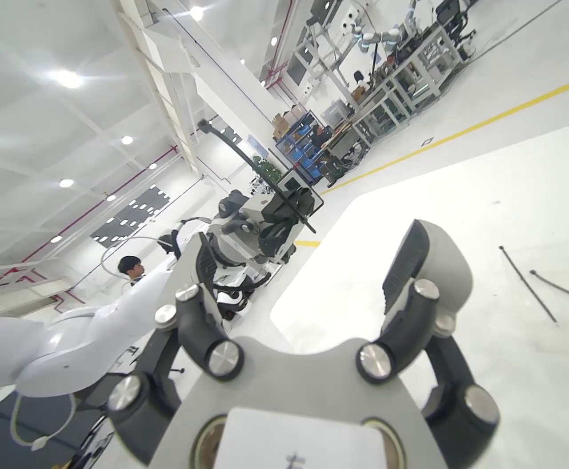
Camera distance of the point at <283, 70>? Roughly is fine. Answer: 5.46m.
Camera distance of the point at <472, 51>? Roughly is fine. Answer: 3.27m.
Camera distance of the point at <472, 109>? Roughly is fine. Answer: 2.14m.
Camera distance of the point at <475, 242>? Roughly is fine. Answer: 0.32m.
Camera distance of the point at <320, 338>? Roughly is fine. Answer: 0.41m.
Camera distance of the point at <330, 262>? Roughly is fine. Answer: 0.62m.
